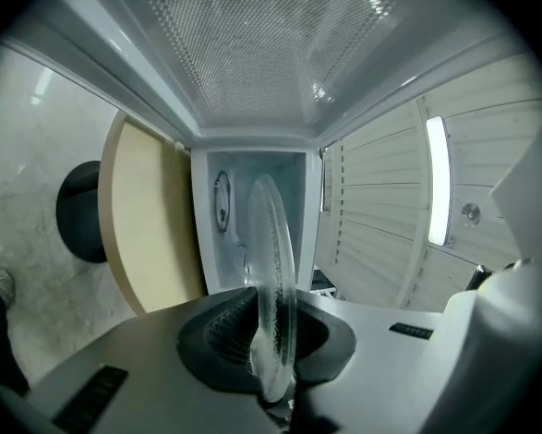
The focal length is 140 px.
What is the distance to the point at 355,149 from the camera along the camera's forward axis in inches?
100.93

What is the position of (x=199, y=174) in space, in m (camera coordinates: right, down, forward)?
(-0.124, -0.075, 0.223)

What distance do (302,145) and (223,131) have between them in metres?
0.132

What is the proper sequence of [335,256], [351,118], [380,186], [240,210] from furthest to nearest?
[335,256] → [380,186] → [240,210] → [351,118]

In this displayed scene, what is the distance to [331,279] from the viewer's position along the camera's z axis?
10.398 feet

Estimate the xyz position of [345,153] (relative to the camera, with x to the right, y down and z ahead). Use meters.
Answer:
(1.725, -1.451, 2.883)

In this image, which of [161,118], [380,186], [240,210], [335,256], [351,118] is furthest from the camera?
[335,256]

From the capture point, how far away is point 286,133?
0.186 metres

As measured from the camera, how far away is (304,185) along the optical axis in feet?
0.887

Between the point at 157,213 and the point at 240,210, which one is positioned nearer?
the point at 157,213

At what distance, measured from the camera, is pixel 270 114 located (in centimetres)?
14.4

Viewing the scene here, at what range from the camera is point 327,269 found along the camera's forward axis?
3.565 m

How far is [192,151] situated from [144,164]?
0.322ft

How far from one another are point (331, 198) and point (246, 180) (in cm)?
327.7

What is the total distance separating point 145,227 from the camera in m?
0.130

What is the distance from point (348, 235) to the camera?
117.28 inches

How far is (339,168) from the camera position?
3121 millimetres

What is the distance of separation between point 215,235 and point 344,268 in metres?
3.535

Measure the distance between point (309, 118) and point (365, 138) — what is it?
10.073ft

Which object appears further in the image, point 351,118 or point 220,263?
point 220,263

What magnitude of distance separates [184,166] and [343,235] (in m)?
3.521

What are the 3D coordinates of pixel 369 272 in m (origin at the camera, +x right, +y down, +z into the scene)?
(1.890, 1.044, 2.267)

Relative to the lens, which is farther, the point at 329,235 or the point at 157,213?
the point at 329,235
